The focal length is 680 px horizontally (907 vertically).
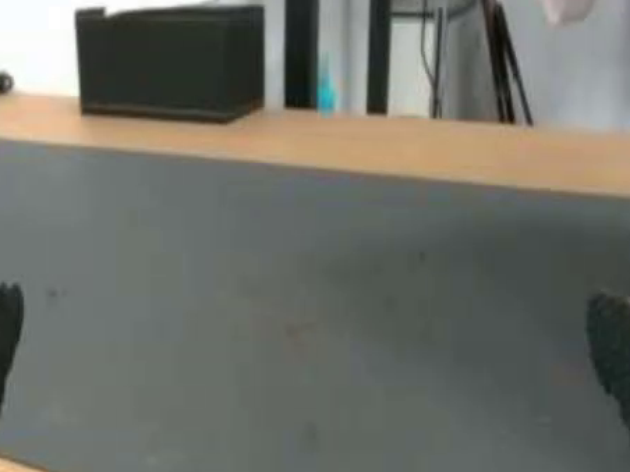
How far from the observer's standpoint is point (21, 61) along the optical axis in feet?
3.290

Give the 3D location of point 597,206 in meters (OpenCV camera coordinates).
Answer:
(0.211, -0.015, 0.537)

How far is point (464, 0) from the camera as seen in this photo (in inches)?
103.47

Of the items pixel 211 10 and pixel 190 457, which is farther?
pixel 211 10

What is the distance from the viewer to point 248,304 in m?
0.382

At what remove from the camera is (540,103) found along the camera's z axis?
10.202 ft

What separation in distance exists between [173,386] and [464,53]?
2718 mm

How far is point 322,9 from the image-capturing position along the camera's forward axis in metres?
1.283

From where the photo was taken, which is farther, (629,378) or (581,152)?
(581,152)

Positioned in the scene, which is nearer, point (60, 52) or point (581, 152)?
point (581, 152)

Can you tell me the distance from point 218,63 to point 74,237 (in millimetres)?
346

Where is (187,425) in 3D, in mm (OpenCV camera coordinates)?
(-54, 61, 280)

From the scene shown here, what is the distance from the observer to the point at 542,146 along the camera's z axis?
0.714m

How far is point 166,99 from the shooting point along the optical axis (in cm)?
79.6

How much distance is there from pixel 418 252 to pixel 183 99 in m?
0.423

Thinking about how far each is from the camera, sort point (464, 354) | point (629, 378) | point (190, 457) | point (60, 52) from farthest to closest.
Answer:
point (60, 52), point (464, 354), point (190, 457), point (629, 378)

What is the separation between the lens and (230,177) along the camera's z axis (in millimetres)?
591

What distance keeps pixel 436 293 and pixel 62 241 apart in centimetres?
25.2

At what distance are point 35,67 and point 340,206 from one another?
2.178 feet

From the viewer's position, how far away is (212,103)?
0.781 metres

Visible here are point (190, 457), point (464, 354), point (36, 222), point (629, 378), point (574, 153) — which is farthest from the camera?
point (574, 153)

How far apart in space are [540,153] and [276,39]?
1.835 ft

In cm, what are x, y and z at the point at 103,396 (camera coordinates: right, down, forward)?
(-9.6, 5.5, 29.7)
